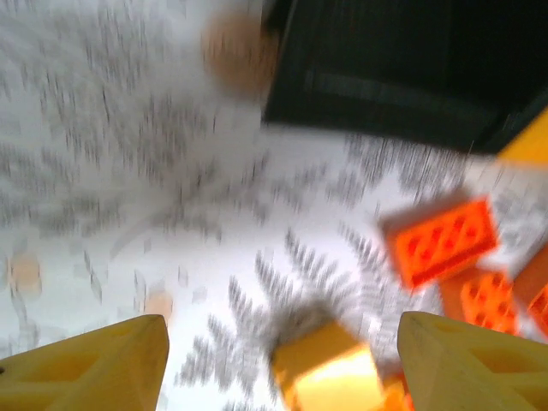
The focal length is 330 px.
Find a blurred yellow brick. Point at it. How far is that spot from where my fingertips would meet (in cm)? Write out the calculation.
Where the fingertips would meet: at (283, 328), depth ≈ 9.4 cm
Blurred yellow brick: at (330, 377), depth ≈ 14.5 cm
Forward = object depth - fingertip depth = 14.5 - 9.4 = 5.1 cm
Right of the fingertips ≈ 2.1 cm
Down from the fingertips ≈ 4.1 cm
Straight-line distance = √(forward² + right² + down²) = √(5.1² + 2.1² + 4.1²) = 6.9 cm
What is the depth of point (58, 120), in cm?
14.4
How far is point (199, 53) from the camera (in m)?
0.159
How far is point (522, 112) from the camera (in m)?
0.144
